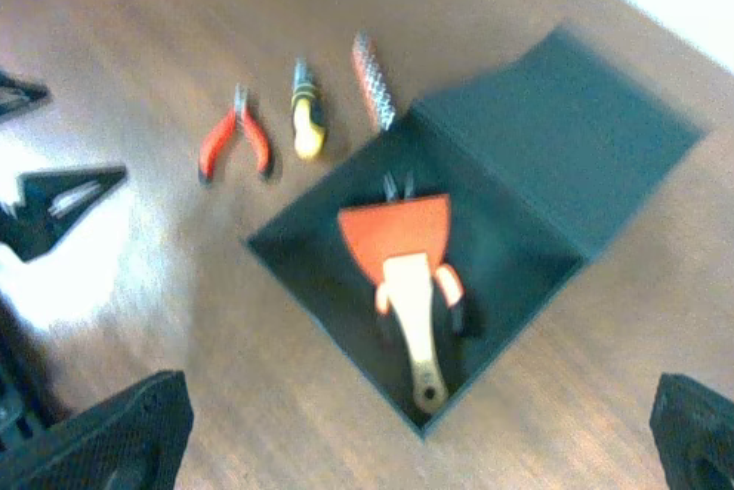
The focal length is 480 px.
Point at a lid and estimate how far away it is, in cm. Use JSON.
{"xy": [570, 132], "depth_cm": 48.2}
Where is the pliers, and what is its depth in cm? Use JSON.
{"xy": [219, 135], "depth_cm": 48.1}
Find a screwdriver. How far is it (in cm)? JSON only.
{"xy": [304, 104], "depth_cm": 48.2}
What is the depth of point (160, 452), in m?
0.085
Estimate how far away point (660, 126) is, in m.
0.510
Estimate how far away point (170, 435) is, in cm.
8.8
